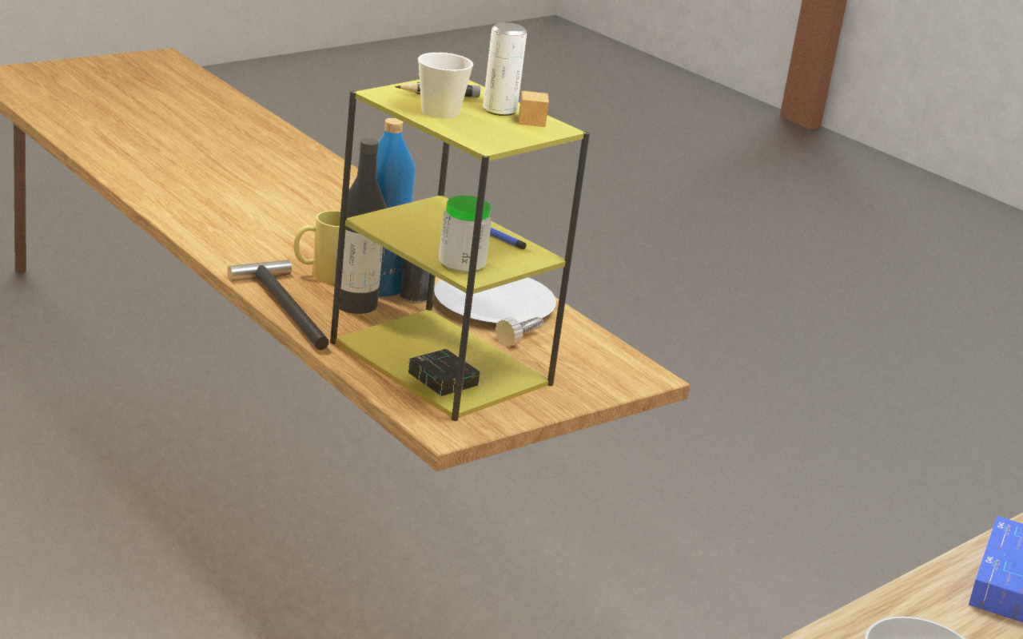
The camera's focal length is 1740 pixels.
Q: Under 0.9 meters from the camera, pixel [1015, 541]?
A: No
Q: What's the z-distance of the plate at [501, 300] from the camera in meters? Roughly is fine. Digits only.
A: 3.1
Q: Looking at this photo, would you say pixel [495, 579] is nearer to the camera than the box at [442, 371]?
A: No
